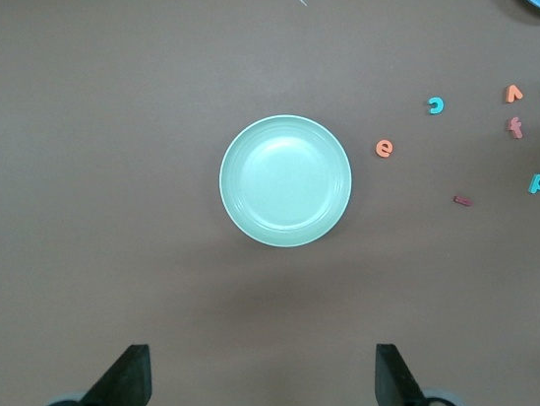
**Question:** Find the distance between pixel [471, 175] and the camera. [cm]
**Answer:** 58.7 cm

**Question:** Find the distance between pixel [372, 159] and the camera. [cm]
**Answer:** 58.8 cm

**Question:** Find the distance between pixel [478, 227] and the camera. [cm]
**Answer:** 59.9 cm

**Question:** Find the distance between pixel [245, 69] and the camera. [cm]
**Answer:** 57.4 cm

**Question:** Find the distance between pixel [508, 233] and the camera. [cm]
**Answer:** 59.9 cm

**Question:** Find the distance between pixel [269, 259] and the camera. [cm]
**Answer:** 61.4 cm

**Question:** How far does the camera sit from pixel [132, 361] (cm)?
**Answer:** 13.5 cm

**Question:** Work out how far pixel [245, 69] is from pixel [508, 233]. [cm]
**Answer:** 49.2 cm

